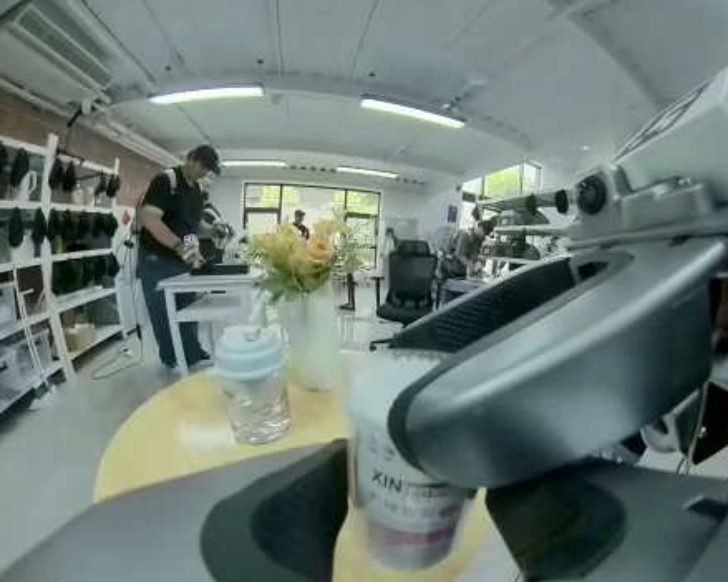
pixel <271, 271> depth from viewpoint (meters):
0.39
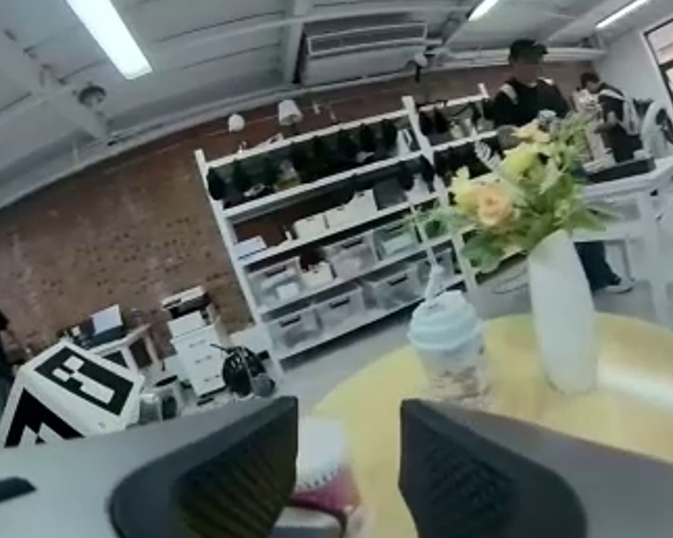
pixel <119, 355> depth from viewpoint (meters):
2.83
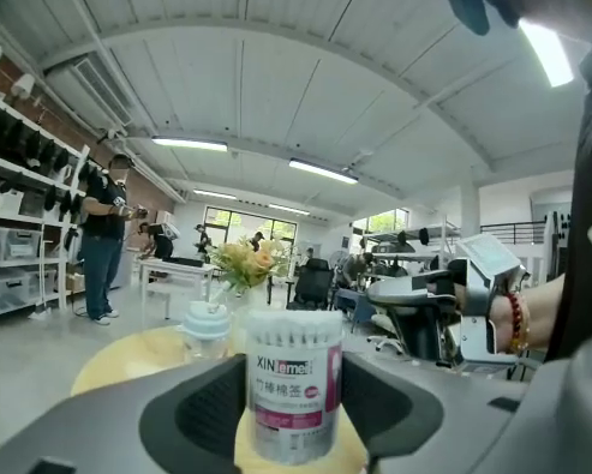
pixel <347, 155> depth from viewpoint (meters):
2.94
